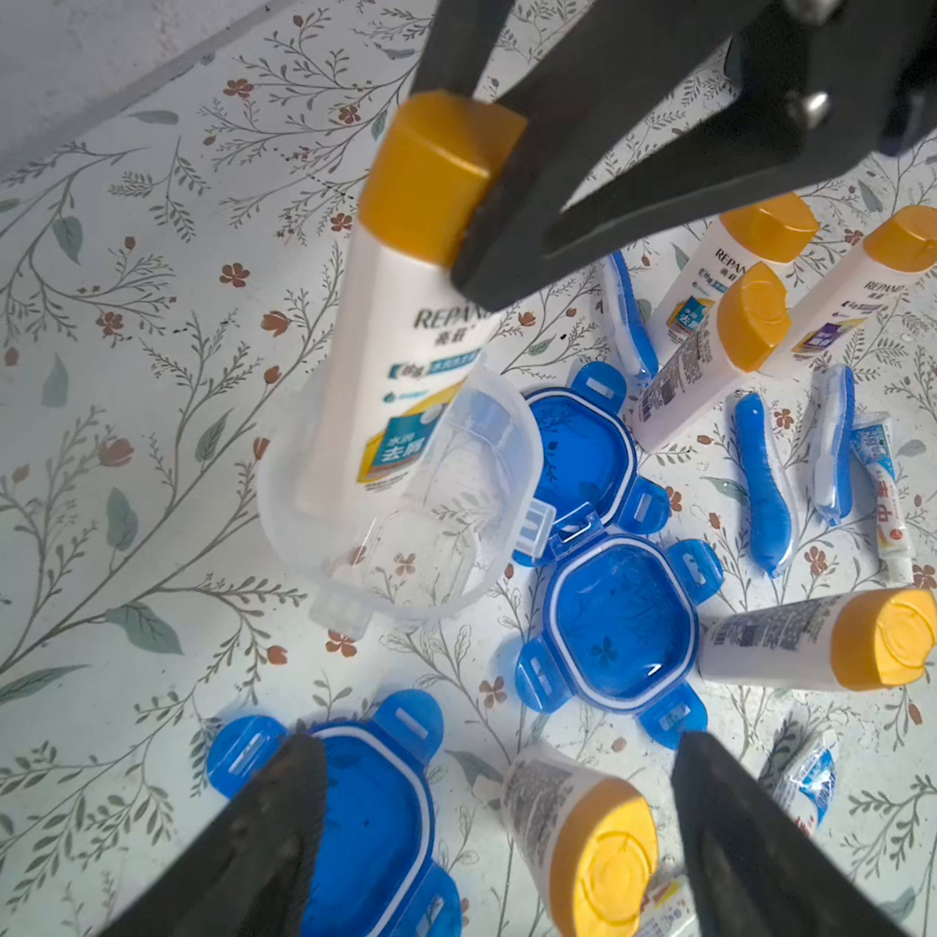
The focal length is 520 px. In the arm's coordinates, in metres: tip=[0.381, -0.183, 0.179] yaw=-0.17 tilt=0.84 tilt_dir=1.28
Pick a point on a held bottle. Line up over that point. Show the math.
Held bottle: pixel (370, 366)
Spot straight below the gripper: (469, 706)
Gap right in the image ≈ -0.032 m
Gap up in the image ≈ 0.073 m
Image right, in the arm's axes = (cos(yaw), sin(yaw)) = (cos(-0.17), sin(-0.17)) = (0.986, -0.169)
Image up, in the arm's axes = (-sin(yaw), cos(yaw)) = (0.169, 0.986)
Move = gap right · image right + gap up · image up = -0.032 · (0.986, -0.169) + 0.073 · (0.169, 0.986) = (-0.019, 0.077) m
New position = tip + move = (0.381, -0.183) + (-0.019, 0.077) = (0.362, -0.106) m
Distance to move = √((-0.019)² + 0.077²) = 0.079 m
Already lined up (within 0.02 m)? 0.079 ≥ 0.02, so no
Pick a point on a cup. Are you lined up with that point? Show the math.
Cup: pixel (450, 568)
Spot straight below the gripper: (469, 706)
Gap right in the image ≈ -0.012 m
Gap up in the image ≈ 0.062 m
Image right, in the arm's axes = (cos(yaw), sin(yaw)) = (cos(-0.17), sin(-0.17)) = (0.986, -0.169)
Image up, in the arm's axes = (-sin(yaw), cos(yaw)) = (0.169, 0.986)
Move = gap right · image right + gap up · image up = -0.012 · (0.986, -0.169) + 0.062 · (0.169, 0.986) = (-0.001, 0.063) m
New position = tip + move = (0.381, -0.183) + (-0.001, 0.063) = (0.380, -0.120) m
Distance to move = √((-0.001)² + 0.063²) = 0.063 m
Lined up (within 0.02 m)? 0.063 ≥ 0.02, so no
